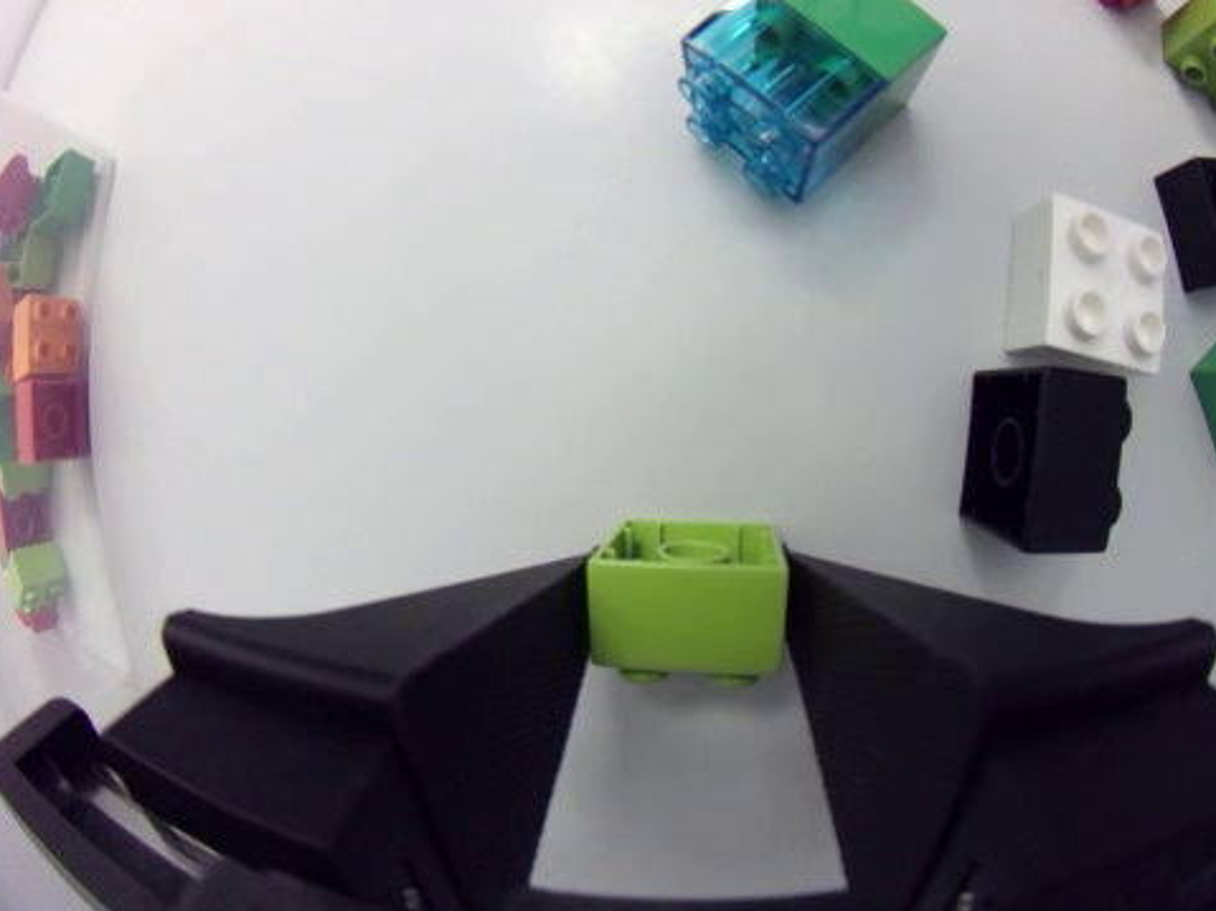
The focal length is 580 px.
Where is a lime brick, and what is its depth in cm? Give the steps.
Location: (686, 589)
Endpoints: (588, 596), (786, 605)
Size in pixels = sqrt((786 - 588)^2 + (605 - 596)^2) = 198 px
Actual size: about 3.1 cm
Depth = focal length * actual size / size in pixels = 580 * 3.1 / 198 = 9.1 cm
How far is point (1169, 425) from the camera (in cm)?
10.8
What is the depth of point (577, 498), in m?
0.119
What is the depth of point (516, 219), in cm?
11.8
